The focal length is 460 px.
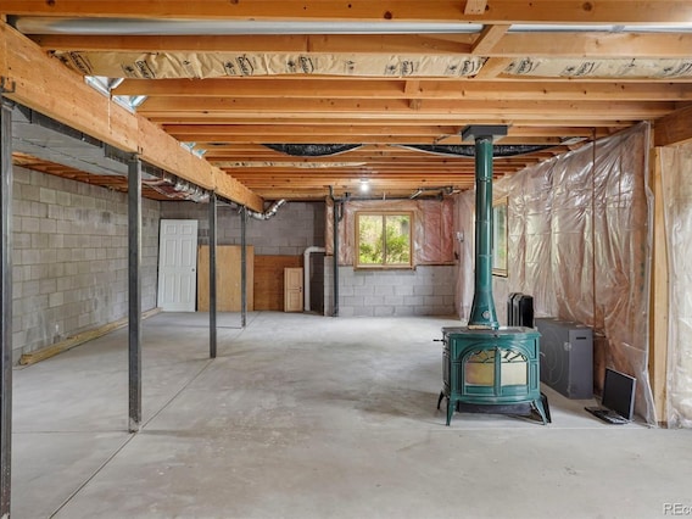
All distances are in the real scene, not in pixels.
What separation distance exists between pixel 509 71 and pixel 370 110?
100cm

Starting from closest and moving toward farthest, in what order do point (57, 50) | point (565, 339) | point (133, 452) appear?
1. point (57, 50)
2. point (133, 452)
3. point (565, 339)

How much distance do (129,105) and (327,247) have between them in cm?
595

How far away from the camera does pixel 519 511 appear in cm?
228

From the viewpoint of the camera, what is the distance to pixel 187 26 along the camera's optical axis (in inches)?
79.2

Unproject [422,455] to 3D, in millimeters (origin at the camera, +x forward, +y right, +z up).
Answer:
(2919, 490, -1255)

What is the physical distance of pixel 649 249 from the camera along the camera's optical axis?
3356 millimetres

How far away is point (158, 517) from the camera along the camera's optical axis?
88.6 inches

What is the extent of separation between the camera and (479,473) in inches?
105

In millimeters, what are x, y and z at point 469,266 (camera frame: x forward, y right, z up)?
(7897, 2153, -117)

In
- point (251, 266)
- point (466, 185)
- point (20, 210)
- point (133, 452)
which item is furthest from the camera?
point (251, 266)

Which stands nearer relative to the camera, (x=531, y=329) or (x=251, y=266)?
(x=531, y=329)

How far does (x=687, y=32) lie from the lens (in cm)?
212

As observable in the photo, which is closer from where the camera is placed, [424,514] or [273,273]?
[424,514]

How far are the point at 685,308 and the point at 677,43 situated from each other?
2035 mm

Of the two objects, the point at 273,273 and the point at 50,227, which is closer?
the point at 50,227

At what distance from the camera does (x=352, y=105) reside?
3109 mm

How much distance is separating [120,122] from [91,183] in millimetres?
4421

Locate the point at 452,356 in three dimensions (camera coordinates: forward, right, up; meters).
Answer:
(3.43, 0.81, -0.73)

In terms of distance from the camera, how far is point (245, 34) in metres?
2.14

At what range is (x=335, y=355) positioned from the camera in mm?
5647

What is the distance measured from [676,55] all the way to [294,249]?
776 cm

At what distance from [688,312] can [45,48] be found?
4.34 metres
